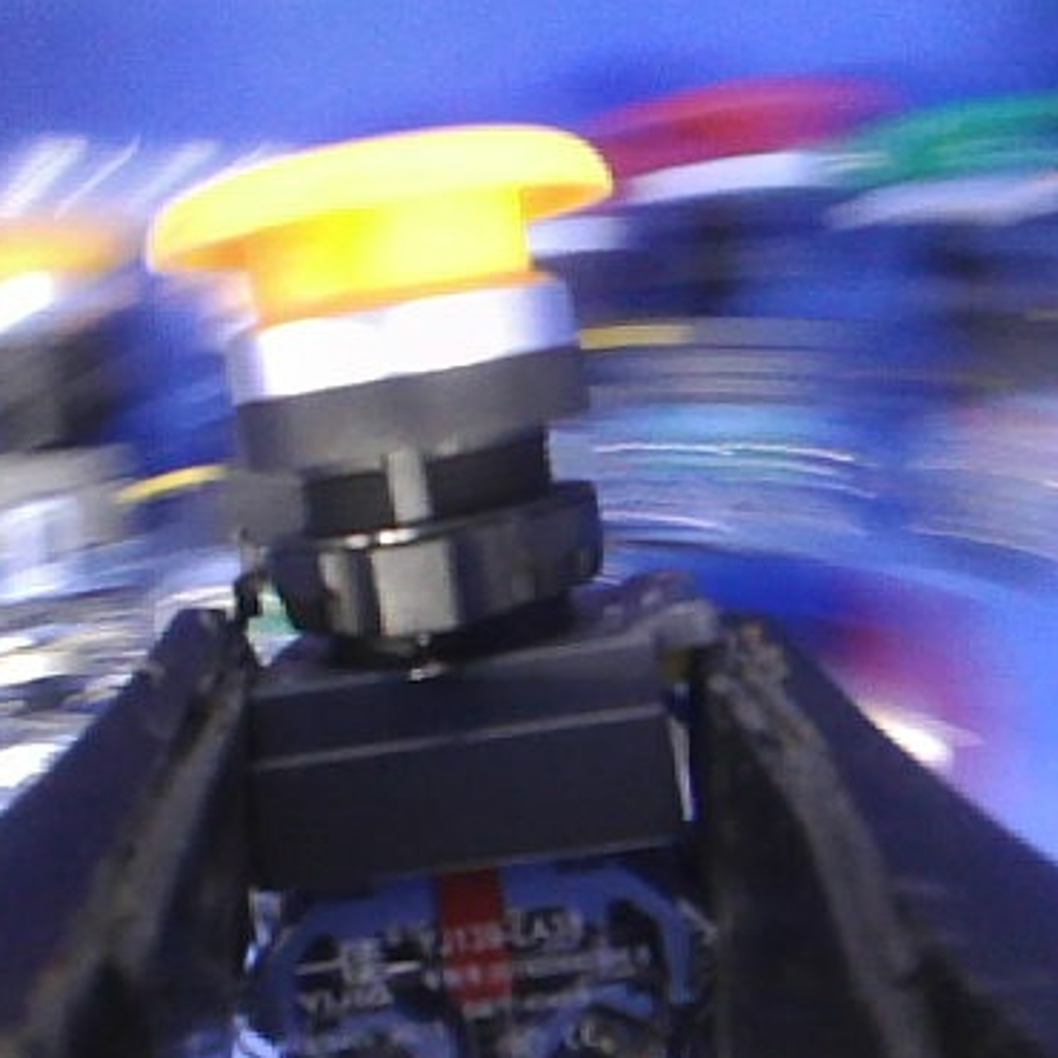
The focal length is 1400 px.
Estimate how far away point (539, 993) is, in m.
0.098
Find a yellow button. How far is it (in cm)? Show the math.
Pixel: (361, 224)
Opposite edges: (150, 262), (608, 179)
Size in the image = √((608 − 150)² + (262 − 179)²) = 465 px
True size ≈ 3.5 cm
Distance from the camera = focal length × true size ÷ size in the image = 1400 × 3.5 ÷ 465 = 10.5 cm
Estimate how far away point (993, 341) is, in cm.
25.6
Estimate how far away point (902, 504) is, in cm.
26.2
